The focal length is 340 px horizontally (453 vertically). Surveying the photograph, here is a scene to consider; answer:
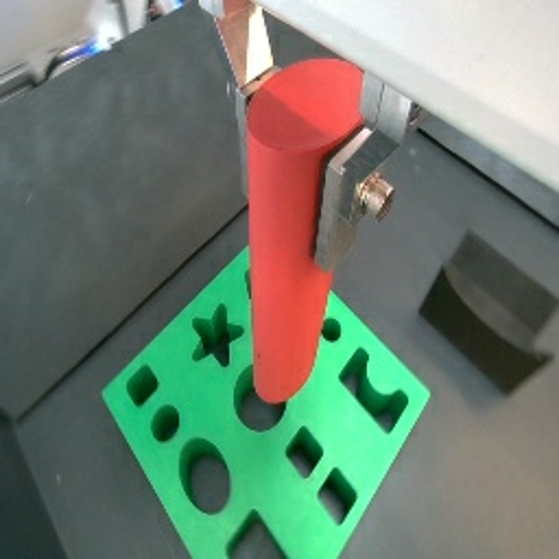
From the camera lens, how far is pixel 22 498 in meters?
0.32

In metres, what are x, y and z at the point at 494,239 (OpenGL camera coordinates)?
(0.315, 0.046, -0.481)

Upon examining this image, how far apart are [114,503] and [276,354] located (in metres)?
0.25

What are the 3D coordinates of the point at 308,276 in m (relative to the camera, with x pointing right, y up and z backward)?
(0.017, 0.002, -0.162)

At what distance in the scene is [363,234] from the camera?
0.48 meters

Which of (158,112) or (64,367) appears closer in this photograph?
(64,367)

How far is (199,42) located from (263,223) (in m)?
0.38

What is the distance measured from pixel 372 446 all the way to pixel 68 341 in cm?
33.8

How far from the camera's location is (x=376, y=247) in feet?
1.55

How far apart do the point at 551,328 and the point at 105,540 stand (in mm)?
530

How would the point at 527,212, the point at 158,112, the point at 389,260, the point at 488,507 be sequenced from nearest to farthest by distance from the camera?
1. the point at 488,507
2. the point at 158,112
3. the point at 389,260
4. the point at 527,212

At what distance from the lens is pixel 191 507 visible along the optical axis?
0.29 m

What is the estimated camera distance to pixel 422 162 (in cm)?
55.0

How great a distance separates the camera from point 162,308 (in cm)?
43.2

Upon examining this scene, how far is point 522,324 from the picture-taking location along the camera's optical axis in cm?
41.4

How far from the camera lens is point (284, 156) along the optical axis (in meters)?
0.11

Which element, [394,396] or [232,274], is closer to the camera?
[394,396]

